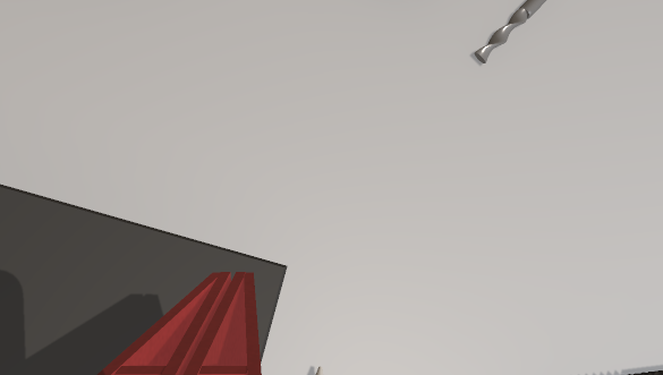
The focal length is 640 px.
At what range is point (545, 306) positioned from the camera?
228mm

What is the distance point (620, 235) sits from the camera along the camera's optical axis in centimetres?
24.5

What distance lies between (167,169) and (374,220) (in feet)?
0.231

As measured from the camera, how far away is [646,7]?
0.938ft

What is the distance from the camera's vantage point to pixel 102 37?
0.704ft

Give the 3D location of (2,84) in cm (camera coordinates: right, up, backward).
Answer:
(-10.0, 3.2, -20.2)

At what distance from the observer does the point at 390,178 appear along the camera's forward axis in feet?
0.744

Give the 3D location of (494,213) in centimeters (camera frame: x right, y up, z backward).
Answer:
(6.1, -1.0, -23.3)

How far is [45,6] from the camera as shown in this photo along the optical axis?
213mm

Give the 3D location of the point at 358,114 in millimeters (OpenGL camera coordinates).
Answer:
(10, 26, -231)

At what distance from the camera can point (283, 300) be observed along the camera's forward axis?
20.5 cm

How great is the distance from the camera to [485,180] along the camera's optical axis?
0.776 ft

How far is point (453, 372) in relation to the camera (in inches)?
8.35
